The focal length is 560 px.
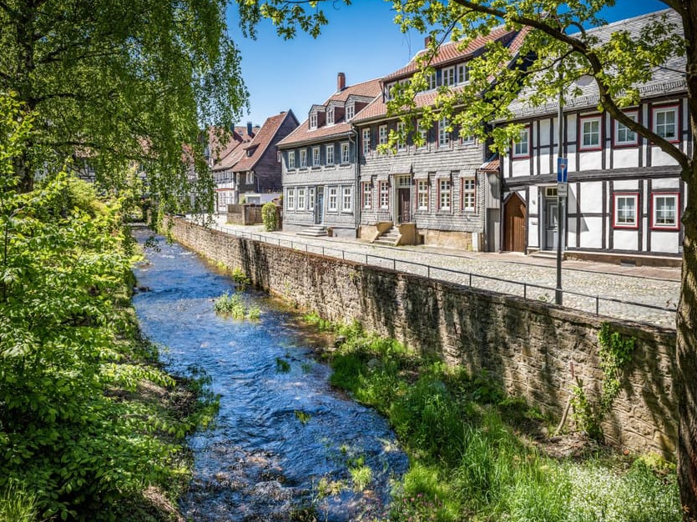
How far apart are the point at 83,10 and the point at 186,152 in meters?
3.23

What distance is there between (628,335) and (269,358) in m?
8.76

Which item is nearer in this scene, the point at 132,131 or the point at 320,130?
the point at 132,131

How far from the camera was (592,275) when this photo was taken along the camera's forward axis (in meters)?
17.0

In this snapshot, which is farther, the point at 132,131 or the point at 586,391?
the point at 132,131

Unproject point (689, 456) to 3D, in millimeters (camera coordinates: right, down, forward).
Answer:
(3408, 1954, 5506)

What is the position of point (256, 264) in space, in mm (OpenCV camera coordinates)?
(-4037, 165, 24711)

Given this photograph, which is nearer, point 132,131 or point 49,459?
point 49,459

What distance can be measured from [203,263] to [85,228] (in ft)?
93.4

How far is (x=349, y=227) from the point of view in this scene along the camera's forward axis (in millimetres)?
33533

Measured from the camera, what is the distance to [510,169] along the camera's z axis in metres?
23.1

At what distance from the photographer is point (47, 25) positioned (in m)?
9.70

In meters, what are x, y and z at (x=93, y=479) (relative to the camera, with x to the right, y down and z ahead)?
(-2.30, 1.97, 5.10)

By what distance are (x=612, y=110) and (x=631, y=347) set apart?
12.0 feet

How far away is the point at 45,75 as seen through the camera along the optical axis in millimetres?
10325

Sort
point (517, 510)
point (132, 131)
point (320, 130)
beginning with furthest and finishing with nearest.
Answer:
point (320, 130), point (132, 131), point (517, 510)

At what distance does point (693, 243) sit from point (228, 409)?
8.53 m

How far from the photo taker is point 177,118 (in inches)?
440

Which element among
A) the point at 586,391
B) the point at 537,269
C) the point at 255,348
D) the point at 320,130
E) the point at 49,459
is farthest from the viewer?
the point at 320,130

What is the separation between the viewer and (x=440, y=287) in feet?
39.8

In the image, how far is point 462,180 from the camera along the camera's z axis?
2575 centimetres

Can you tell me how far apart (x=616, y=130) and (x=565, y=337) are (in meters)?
13.4

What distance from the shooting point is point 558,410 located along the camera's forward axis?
9.16m
